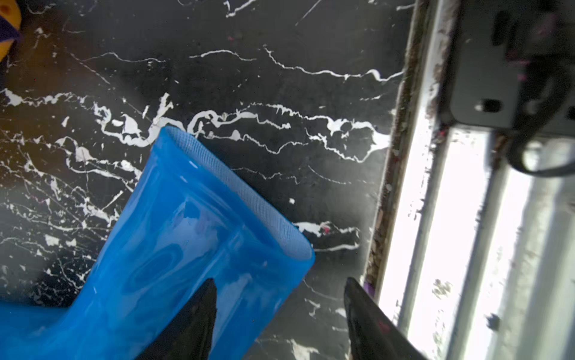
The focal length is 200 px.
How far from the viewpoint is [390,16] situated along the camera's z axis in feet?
0.390

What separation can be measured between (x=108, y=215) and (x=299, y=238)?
171 millimetres

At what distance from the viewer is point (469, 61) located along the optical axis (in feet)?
0.340

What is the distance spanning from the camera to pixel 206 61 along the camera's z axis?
0.149 metres

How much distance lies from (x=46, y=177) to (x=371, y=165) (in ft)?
0.971

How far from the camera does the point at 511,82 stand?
9.9 cm

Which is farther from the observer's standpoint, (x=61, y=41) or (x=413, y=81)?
(x=61, y=41)

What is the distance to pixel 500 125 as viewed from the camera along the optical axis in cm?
10.2

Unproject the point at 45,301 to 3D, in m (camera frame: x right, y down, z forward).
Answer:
(-0.240, 0.119, 0.204)

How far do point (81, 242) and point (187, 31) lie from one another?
202 mm

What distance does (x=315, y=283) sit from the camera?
13.6cm

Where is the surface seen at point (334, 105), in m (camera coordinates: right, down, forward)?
(0.034, -0.042, 0.129)

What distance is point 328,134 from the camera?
0.130 meters

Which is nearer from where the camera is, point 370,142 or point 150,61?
point 370,142

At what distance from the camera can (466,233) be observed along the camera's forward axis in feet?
0.374

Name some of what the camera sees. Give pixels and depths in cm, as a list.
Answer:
- worktop (280,77): 13.6 cm

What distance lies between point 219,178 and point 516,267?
0.179 metres

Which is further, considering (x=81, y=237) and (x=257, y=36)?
(x=81, y=237)
